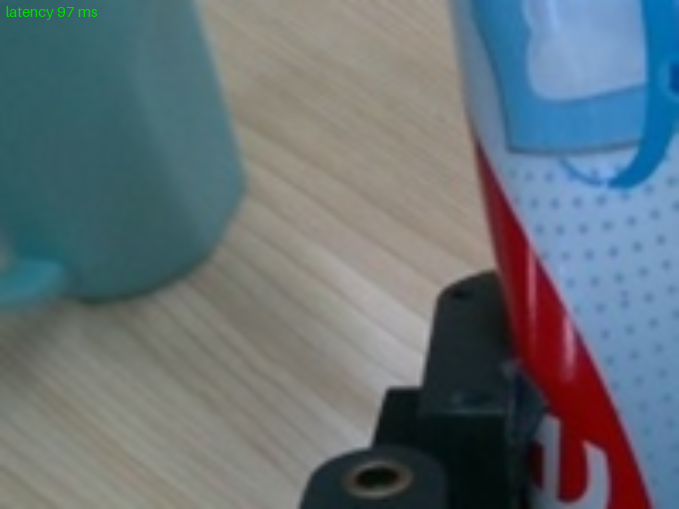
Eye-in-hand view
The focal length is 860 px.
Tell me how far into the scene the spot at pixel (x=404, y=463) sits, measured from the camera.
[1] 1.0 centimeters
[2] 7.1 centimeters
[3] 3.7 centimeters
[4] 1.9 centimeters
2
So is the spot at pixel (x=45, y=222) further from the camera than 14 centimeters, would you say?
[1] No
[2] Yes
2
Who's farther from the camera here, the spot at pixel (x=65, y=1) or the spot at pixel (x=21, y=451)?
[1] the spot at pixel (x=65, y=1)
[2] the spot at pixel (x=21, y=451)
2
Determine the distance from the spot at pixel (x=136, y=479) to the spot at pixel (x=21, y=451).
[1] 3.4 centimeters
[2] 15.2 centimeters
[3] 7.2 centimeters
1
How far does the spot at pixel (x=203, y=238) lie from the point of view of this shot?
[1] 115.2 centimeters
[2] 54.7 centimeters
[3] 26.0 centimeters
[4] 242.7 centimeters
3
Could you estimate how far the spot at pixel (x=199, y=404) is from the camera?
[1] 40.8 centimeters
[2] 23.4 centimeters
2
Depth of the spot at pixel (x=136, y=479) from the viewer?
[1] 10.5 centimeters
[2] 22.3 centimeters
2
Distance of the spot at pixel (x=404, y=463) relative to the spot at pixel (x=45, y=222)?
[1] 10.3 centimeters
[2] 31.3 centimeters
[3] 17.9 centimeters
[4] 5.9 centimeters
3
